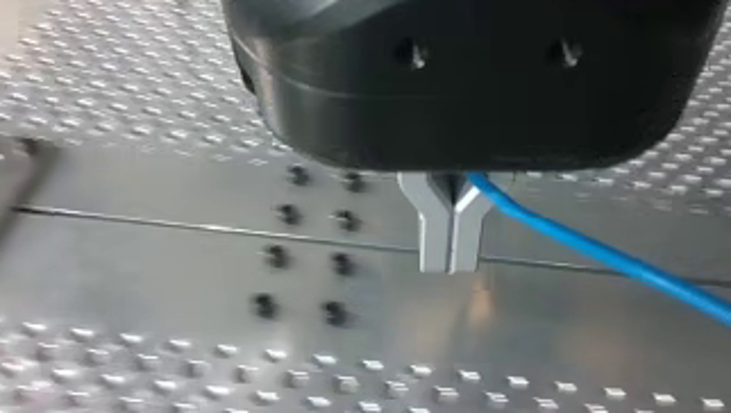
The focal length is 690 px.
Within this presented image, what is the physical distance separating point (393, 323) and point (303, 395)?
0.173 ft

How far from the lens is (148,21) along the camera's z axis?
0.488 meters

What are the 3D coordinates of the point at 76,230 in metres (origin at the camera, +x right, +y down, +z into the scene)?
(-0.137, 0.011, 0.336)

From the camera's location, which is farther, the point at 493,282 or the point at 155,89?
the point at 155,89

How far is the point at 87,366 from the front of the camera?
0.281 meters

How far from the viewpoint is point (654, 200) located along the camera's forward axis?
371mm

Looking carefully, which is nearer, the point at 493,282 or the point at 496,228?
the point at 493,282

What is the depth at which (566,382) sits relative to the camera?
283 millimetres

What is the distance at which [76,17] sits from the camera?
19.11 inches

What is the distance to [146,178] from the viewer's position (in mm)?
366

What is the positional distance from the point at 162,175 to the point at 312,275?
106 mm

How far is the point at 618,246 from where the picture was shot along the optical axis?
344 millimetres

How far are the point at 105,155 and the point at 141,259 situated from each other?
0.083m

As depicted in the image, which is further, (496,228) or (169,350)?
(496,228)

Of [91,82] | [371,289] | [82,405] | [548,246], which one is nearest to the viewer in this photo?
[82,405]

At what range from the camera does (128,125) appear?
1.308 feet

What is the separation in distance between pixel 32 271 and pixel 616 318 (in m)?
0.264

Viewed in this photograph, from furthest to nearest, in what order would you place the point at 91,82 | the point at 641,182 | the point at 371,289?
the point at 91,82 → the point at 641,182 → the point at 371,289

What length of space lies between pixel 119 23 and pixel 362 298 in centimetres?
29.0

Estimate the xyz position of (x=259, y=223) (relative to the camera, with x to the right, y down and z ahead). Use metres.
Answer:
(-0.052, 0.009, 0.345)

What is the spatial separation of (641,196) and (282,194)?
195 millimetres

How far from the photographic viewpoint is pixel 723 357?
0.295 m

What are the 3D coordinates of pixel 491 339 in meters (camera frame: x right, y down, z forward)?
(0.055, 0.058, 0.298)
